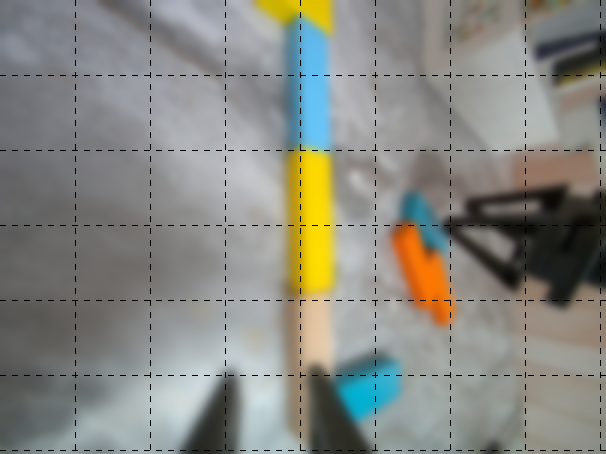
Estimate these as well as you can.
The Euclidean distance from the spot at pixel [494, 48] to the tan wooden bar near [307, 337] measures 0.338 m.
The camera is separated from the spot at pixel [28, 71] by 0.089 m.
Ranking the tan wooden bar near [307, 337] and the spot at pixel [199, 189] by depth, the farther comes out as the tan wooden bar near [307, 337].
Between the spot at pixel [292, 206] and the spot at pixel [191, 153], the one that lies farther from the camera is the spot at pixel [292, 206].
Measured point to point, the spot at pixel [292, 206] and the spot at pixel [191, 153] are 0.071 m apart.
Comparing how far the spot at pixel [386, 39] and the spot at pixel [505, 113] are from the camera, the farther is the spot at pixel [505, 113].
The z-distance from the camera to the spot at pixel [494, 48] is 0.296 m.
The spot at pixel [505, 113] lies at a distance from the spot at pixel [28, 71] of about 0.520 m.
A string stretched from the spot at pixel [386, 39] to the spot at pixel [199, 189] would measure 0.262 m.
